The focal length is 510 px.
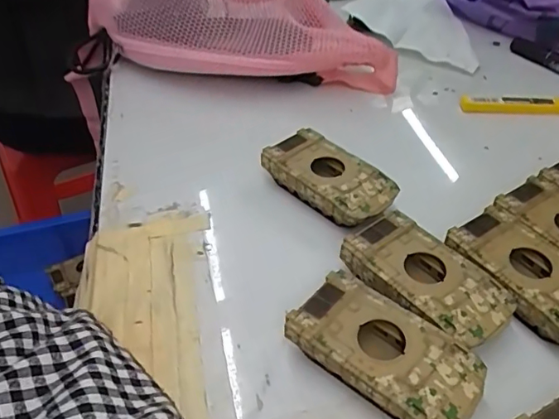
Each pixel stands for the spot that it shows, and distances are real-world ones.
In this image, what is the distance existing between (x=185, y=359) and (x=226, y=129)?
26.7 cm

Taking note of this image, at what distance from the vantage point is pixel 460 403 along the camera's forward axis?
23.3cm

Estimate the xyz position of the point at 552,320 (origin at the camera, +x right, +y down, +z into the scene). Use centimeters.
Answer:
(14.7, 5.9, 26.7)

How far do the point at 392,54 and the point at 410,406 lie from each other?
1.079 ft

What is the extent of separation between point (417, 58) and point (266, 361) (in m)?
0.38

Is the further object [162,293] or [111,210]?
[111,210]

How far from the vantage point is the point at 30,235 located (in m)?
0.68

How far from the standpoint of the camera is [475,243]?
30.4 cm

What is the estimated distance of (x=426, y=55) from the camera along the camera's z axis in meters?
0.52

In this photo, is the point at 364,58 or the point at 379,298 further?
the point at 364,58

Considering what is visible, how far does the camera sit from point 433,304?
0.27 metres

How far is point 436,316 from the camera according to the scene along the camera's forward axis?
26.7cm

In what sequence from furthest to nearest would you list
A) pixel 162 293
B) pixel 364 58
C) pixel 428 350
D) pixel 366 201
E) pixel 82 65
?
1. pixel 82 65
2. pixel 364 58
3. pixel 366 201
4. pixel 162 293
5. pixel 428 350

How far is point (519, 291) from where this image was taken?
0.28 meters

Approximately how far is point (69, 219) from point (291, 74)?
0.37 meters

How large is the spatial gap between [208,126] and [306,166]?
0.16 m

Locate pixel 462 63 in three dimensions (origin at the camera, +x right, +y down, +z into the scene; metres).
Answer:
(0.189, -0.151, 0.520)

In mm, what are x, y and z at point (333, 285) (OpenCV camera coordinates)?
(30, 42, 282)

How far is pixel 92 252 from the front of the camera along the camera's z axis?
13.30 inches

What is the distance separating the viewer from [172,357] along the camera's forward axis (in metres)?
0.28

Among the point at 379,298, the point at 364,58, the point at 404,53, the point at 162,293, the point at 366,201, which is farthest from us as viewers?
the point at 404,53

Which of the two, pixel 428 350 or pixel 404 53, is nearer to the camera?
pixel 428 350

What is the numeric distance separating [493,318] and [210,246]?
17.7 centimetres
